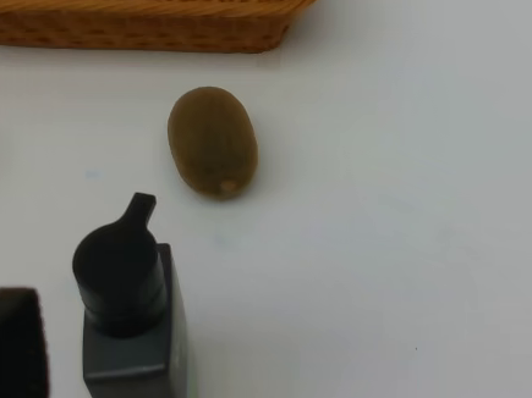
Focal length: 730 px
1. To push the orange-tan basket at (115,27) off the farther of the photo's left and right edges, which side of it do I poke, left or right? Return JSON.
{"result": "left"}
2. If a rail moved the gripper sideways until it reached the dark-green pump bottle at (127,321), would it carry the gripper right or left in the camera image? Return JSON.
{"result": "left"}
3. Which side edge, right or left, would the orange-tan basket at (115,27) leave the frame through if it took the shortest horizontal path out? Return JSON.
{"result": "left"}
